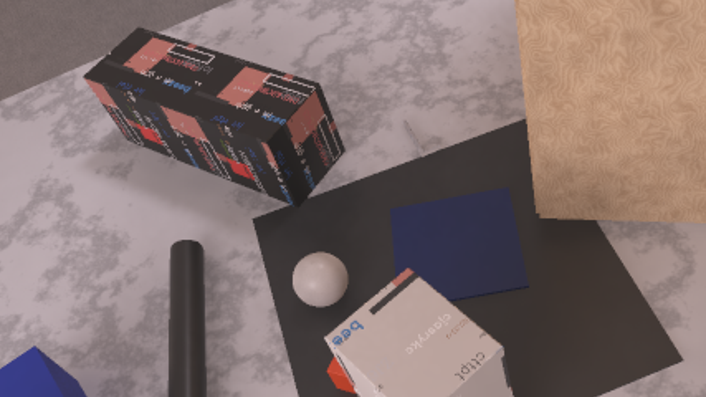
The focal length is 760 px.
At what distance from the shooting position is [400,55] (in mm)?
743

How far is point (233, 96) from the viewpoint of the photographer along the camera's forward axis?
0.632 metres

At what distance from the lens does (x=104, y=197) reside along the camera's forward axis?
71.3 centimetres

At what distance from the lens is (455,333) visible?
0.390 meters

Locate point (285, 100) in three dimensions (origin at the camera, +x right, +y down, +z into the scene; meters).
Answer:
(-0.050, -0.075, 0.615)

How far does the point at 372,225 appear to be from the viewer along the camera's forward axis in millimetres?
614

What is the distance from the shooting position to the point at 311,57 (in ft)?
2.537

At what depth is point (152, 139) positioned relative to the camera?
2.346 feet

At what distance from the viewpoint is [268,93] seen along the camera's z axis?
0.625 metres

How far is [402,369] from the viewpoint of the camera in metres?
0.385
